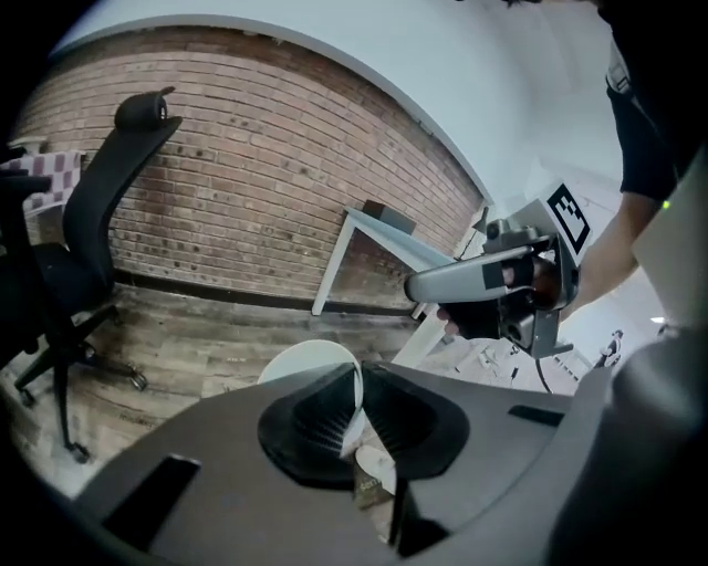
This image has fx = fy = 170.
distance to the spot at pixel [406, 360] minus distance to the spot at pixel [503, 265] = 33 cm
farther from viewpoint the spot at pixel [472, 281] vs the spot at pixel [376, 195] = The spot at pixel [376, 195]
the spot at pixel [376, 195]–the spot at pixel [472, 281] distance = 96 cm
